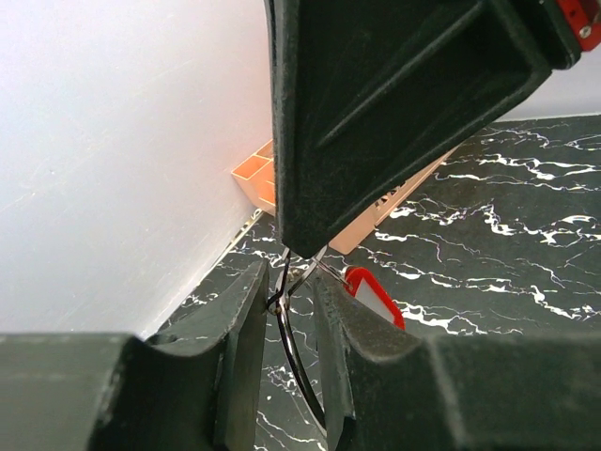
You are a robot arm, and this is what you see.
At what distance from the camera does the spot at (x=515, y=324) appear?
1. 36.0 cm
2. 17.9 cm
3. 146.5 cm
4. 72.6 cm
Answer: 1. 36.0 cm
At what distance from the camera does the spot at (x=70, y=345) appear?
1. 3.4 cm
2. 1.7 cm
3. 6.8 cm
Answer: 1. 3.4 cm
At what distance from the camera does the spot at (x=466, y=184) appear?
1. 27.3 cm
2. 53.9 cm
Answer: 2. 53.9 cm
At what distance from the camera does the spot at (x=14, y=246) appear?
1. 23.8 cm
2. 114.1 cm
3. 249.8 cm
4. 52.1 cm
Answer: 4. 52.1 cm
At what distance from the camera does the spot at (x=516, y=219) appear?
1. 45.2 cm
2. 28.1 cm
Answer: 1. 45.2 cm
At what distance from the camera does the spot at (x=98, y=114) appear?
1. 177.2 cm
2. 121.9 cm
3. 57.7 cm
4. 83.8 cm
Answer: 3. 57.7 cm
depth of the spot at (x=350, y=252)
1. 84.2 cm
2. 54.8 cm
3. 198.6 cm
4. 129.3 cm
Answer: 2. 54.8 cm
